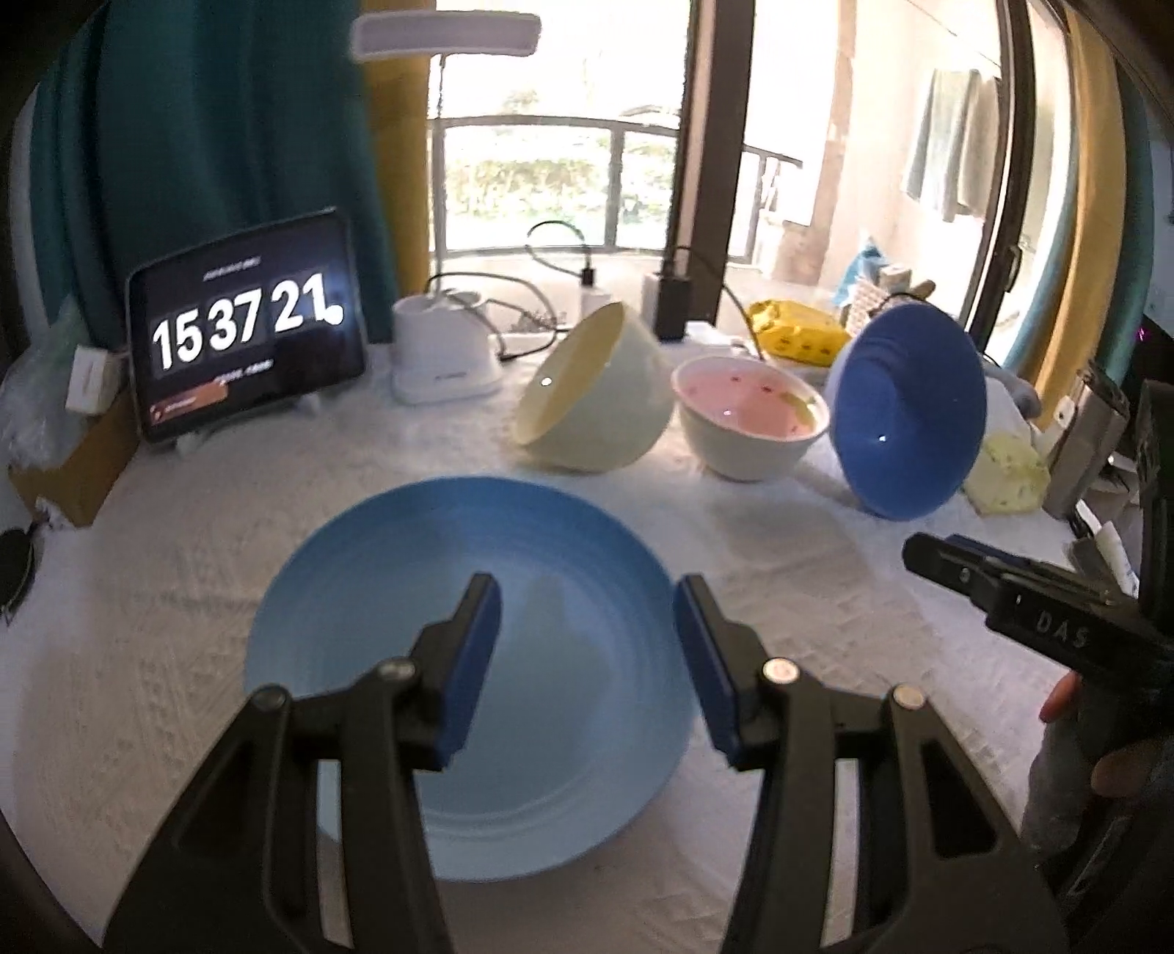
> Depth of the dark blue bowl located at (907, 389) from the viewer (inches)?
About 12.9 inches
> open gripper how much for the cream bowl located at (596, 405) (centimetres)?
About 10.4 centimetres
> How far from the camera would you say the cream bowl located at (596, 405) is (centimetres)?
About 24.9 centimetres
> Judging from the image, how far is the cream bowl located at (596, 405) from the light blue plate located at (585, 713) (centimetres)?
About 16.0 centimetres
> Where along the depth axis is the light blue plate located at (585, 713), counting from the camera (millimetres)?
About 177 millimetres
